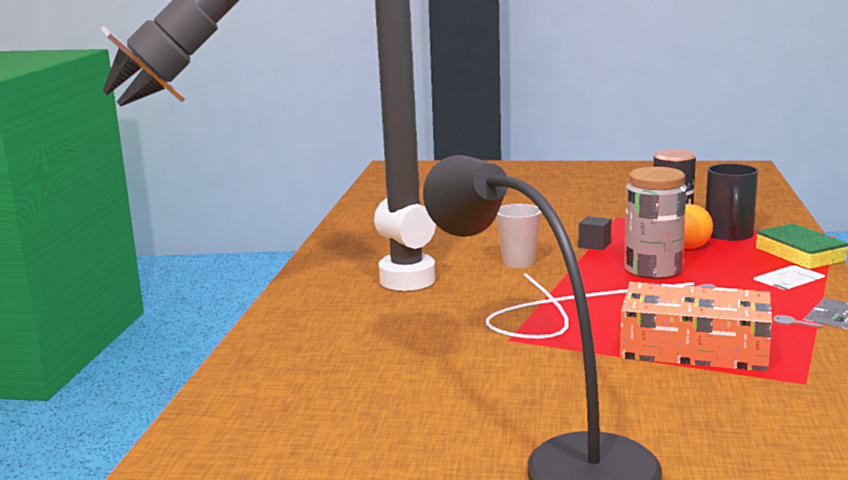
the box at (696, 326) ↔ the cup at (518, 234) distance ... 38 centimetres.
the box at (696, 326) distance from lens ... 112 centimetres.
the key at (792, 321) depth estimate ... 124 centimetres.
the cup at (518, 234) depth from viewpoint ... 145 centimetres.
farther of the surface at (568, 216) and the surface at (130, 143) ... The surface at (130, 143).
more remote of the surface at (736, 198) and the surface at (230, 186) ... The surface at (230, 186).
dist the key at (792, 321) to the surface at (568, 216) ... 53 centimetres.
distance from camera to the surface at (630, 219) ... 140 centimetres.
